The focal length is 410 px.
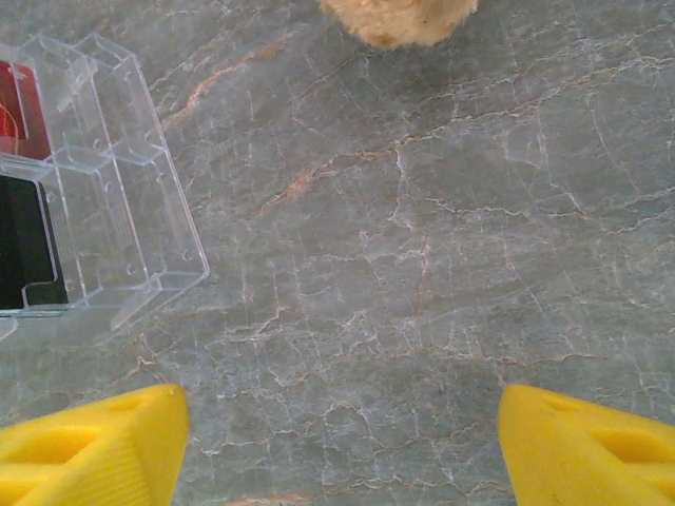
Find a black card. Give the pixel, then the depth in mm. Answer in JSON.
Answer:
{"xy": [26, 253], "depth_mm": 217}

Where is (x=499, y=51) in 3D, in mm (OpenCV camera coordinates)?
(82, -103, 212)

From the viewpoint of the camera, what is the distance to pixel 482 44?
216 millimetres

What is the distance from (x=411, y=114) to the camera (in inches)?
8.81

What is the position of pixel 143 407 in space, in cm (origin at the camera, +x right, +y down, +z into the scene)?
(-3.7, 3.0, 7.7)

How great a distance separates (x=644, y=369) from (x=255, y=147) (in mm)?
230

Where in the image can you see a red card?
[13,111]

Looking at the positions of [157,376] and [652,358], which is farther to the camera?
[157,376]

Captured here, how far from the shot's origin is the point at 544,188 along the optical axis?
0.193 metres

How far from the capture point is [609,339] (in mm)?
173

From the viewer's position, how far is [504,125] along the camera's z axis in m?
0.204

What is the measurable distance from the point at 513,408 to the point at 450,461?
119 millimetres

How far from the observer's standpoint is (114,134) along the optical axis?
0.311m

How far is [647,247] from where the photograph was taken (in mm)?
173

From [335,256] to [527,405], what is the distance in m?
0.154

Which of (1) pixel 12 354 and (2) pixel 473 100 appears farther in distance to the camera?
(1) pixel 12 354

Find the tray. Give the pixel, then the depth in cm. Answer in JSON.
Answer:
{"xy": [105, 179], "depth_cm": 30.6}

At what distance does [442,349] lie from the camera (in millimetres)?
197

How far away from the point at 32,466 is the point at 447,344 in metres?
0.167

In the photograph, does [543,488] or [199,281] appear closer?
[543,488]
